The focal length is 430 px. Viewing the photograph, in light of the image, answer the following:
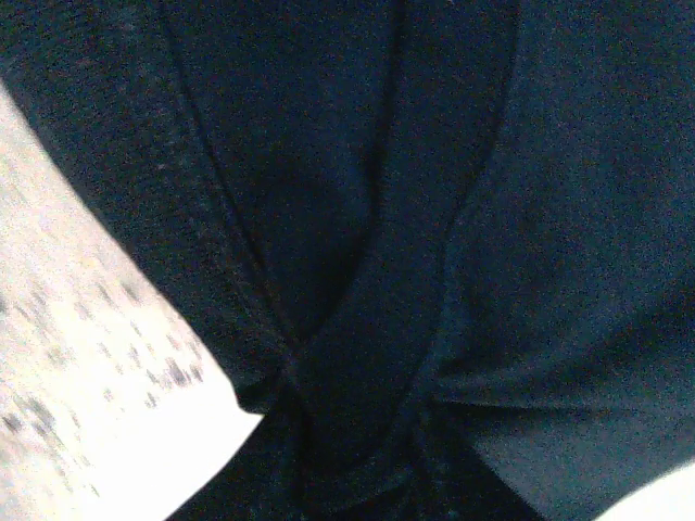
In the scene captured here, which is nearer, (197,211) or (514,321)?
(197,211)

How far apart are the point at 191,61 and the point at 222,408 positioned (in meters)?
0.075

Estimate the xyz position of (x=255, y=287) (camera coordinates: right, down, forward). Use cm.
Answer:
(-1.7, 0.5, 7.9)

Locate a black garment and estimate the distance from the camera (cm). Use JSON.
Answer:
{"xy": [358, 217], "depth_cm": 8.1}

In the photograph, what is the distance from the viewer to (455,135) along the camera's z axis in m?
0.086

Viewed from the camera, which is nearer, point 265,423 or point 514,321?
point 265,423

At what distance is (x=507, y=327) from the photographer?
0.098 meters

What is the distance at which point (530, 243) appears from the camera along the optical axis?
96 mm

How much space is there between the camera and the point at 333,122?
7.9 centimetres

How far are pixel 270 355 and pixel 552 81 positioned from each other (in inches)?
3.18

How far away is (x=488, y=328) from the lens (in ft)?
0.316

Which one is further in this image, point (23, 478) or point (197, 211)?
point (23, 478)

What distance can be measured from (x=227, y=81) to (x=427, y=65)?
0.038m

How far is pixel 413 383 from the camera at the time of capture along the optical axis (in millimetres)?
82

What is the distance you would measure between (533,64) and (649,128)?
3.4cm

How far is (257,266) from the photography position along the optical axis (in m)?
0.079

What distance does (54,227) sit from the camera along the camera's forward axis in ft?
0.285

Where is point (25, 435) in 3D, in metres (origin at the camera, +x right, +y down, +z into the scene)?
(-0.074, 0.041, 0.097)
